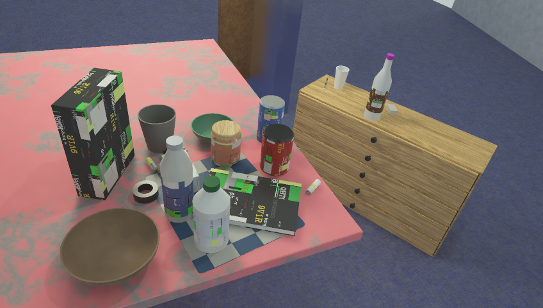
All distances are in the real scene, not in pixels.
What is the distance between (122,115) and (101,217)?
234 mm

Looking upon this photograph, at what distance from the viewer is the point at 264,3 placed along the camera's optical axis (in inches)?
95.97

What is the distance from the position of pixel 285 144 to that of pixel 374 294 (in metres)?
1.07

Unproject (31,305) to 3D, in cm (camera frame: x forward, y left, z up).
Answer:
(62.4, 39.3, -24.7)

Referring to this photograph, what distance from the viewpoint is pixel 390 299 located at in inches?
63.98

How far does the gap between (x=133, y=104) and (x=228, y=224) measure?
59.1cm

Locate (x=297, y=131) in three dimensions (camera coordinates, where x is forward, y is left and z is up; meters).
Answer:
(2.012, -0.137, 0.117)

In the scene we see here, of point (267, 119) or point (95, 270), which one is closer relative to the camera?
point (95, 270)

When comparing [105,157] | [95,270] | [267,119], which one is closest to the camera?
[95,270]

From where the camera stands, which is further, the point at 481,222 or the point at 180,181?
the point at 481,222

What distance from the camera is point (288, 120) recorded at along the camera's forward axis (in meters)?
2.66

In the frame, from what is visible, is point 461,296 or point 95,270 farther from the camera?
point 461,296

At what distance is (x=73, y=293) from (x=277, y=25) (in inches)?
78.51

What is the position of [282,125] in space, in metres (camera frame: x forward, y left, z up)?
(0.916, -0.025, 0.069)

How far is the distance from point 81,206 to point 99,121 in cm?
19.3

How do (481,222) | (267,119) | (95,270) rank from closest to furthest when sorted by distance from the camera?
(95,270)
(267,119)
(481,222)

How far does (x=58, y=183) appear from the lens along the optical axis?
84.3 cm

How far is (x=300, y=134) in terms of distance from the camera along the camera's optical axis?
6.581ft

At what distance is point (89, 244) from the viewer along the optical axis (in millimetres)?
711

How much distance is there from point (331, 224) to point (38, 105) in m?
0.88

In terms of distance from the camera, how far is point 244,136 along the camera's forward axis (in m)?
1.05

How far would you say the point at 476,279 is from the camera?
1.75m

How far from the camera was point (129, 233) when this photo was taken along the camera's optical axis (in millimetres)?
742
